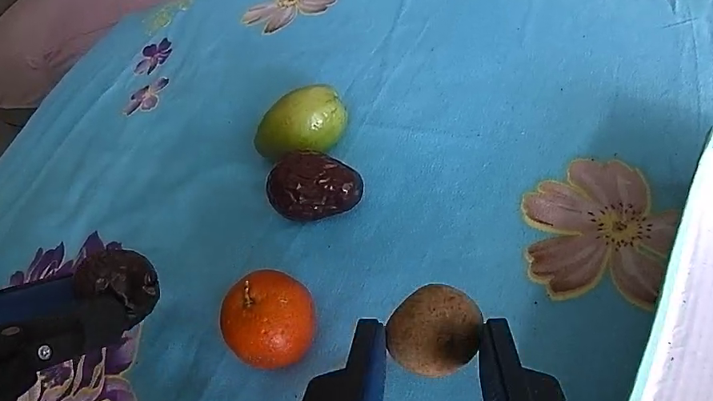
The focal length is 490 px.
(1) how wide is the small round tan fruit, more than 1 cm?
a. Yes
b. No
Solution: a
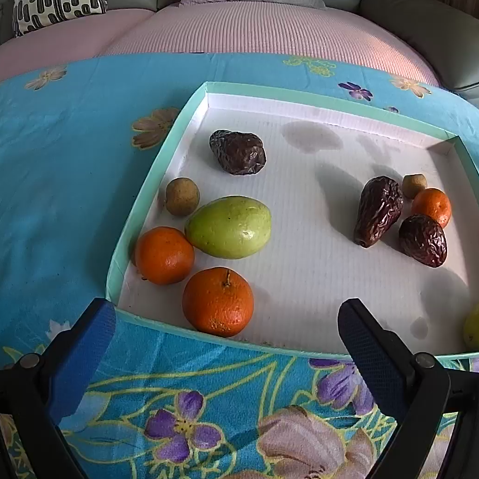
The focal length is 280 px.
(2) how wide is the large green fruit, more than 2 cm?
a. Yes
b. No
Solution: a
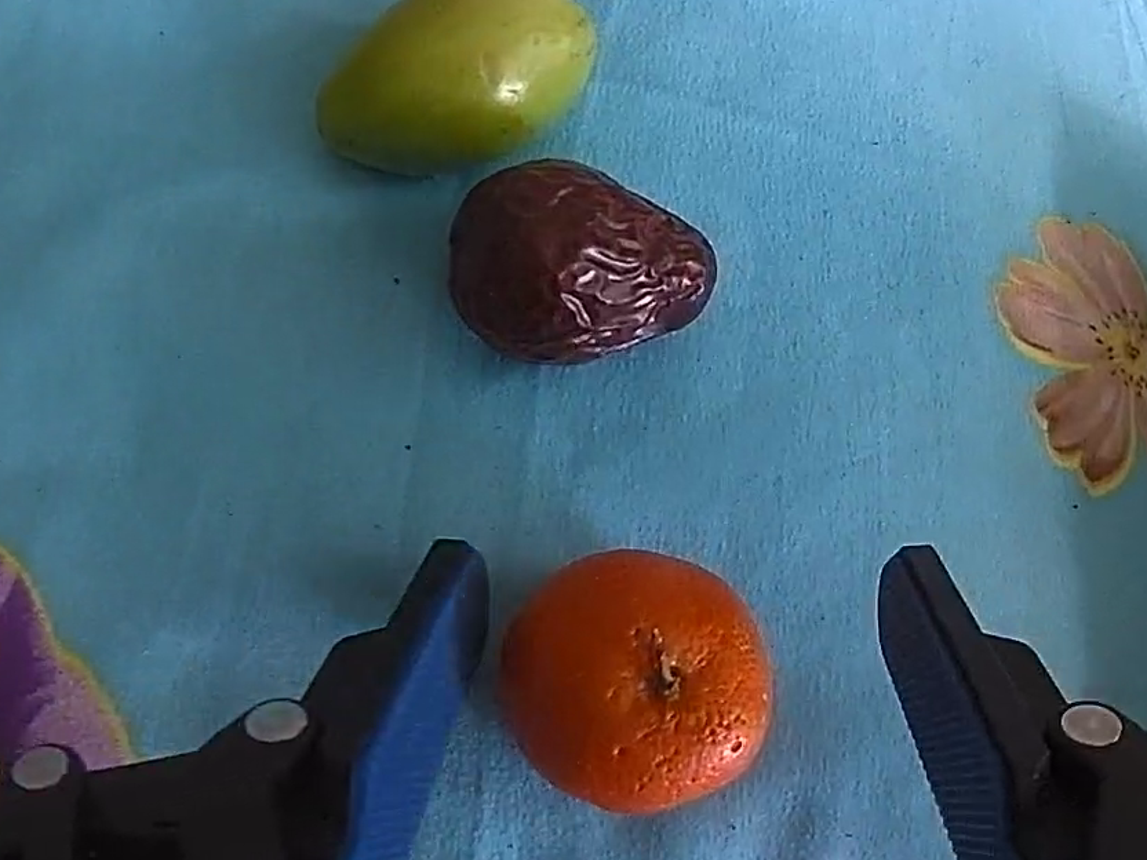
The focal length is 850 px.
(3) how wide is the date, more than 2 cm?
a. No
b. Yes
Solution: b
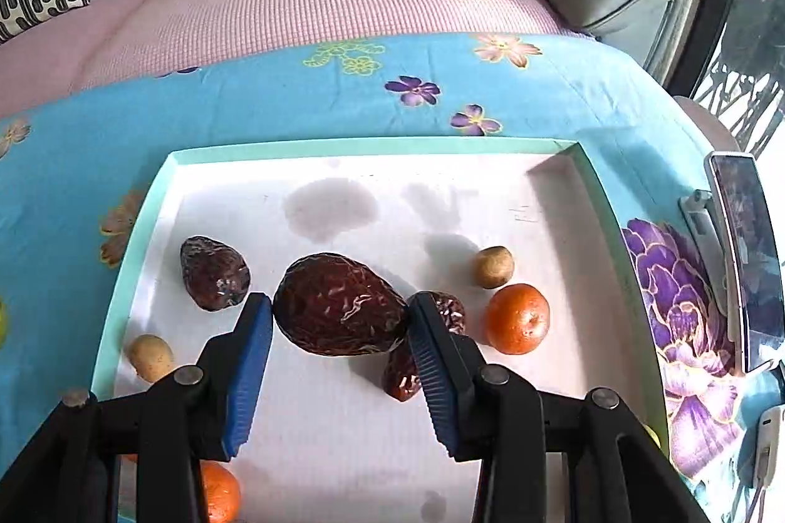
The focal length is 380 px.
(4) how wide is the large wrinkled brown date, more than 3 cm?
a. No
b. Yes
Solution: b
